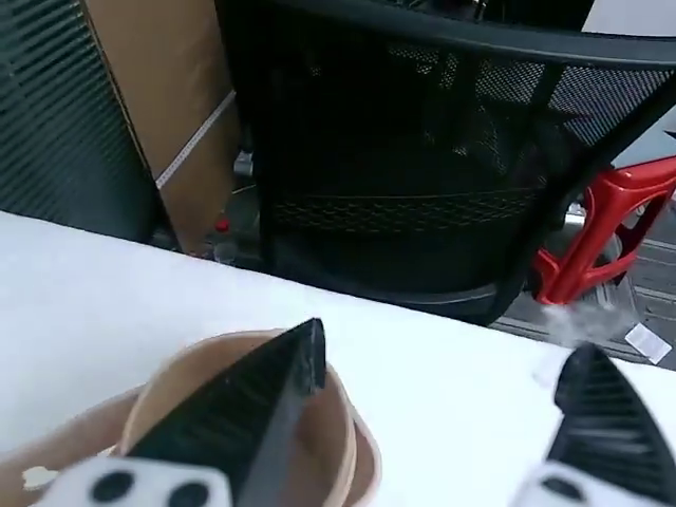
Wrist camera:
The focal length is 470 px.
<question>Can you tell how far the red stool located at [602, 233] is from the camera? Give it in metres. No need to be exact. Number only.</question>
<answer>1.16</answer>
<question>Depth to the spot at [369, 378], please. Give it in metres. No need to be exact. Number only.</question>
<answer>0.36</answer>
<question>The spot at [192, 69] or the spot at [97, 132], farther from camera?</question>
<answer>spot at [192, 69]</answer>
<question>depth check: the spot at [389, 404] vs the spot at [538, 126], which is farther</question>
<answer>spot at [538, 126]</answer>
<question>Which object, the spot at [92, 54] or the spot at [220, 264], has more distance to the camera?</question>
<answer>spot at [92, 54]</answer>
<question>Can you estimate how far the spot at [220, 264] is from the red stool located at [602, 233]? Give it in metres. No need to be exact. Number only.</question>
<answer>1.04</answer>
